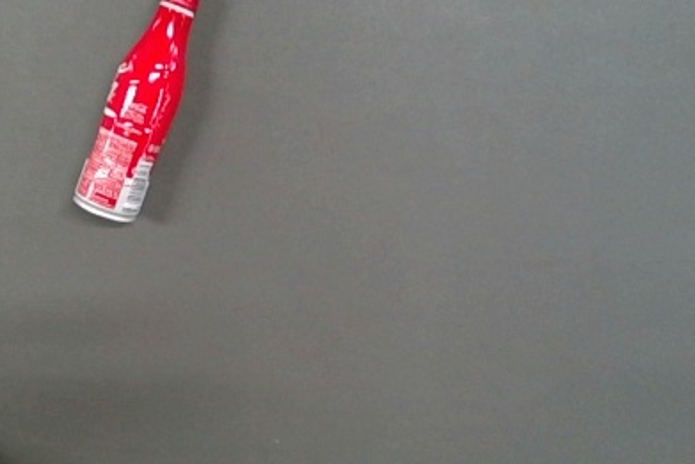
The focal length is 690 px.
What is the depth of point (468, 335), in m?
0.588
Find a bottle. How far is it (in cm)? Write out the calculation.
Position in the image: (144, 95)
Endpoints: (113, 87), (175, 109)
Apparent size = sqrt((175 - 113)^2 + (109 - 87)^2) = 66 px
True size ≈ 4.9 cm
Distance from the camera = focal length * true size / apparent size = 690 * 4.9 / 66 = 51.2 cm
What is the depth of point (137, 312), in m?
0.591
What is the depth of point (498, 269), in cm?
57.7
